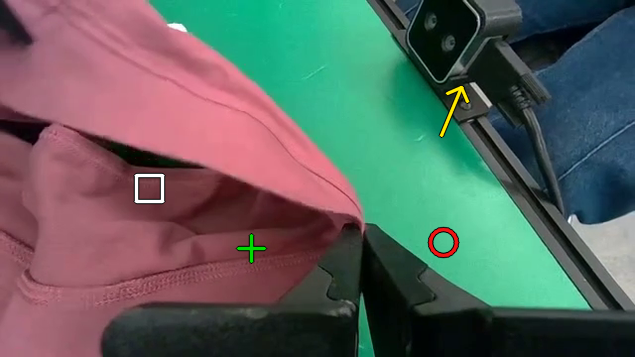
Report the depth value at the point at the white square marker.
~13.5 centimetres.
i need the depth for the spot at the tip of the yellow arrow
~19.6 centimetres.
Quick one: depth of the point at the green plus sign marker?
~13.4 centimetres.
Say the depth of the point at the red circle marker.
~15.6 centimetres.
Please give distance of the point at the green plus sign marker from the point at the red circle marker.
~9.1 centimetres.
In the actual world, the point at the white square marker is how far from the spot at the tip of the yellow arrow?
~18.1 centimetres.
